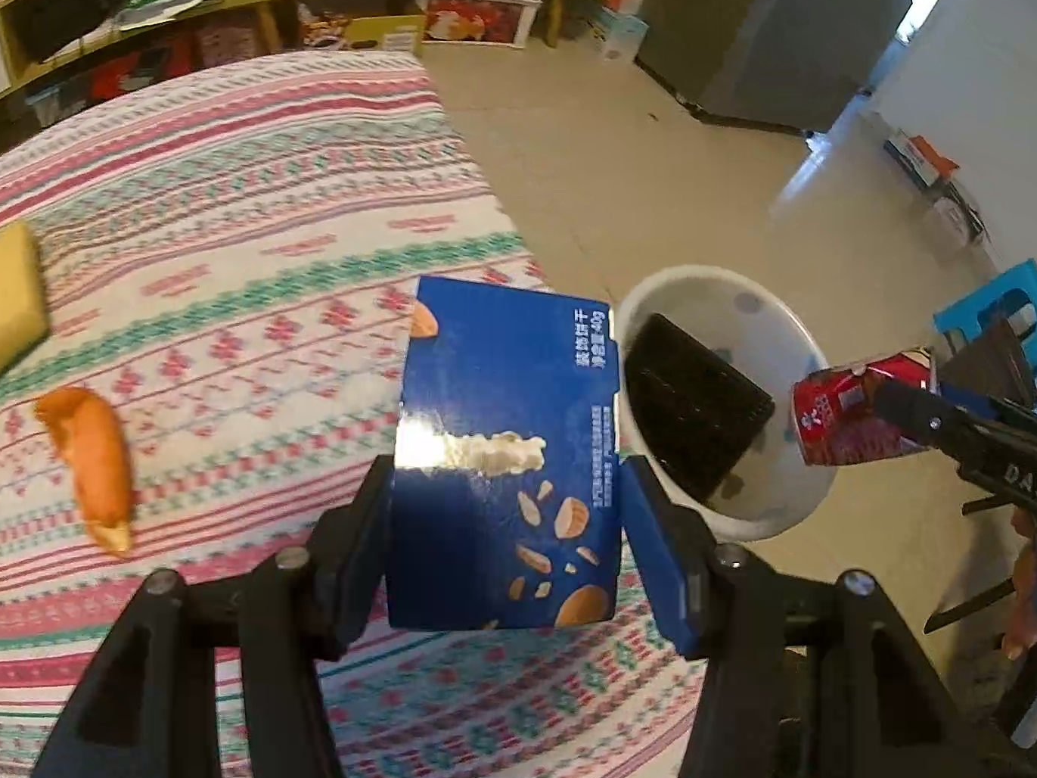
The blue box near <506, 527> is approximately 55 millimeters in width.
The image puts the blue box near <506, 527> at a depth of 103 millimeters.
